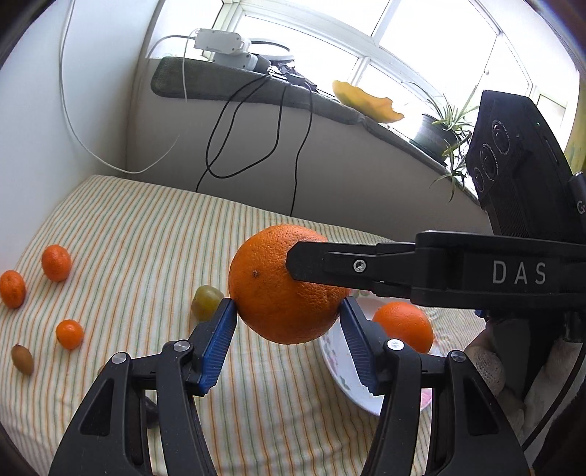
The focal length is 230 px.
Which has the lower depth value, point (394, 67) or point (272, 305)?
(a) point (394, 67) (b) point (272, 305)
b

In this picture, how far from the camera is point (379, 77)?
(a) 928 mm (b) 435 mm (c) 204 mm (d) 1982 mm
a

Need the closer of point (434, 77) and point (218, 172) to the camera.
(a) point (434, 77) (b) point (218, 172)
b

Is point (390, 371) nearer the camera than point (300, 114) is?
(a) No (b) Yes
b

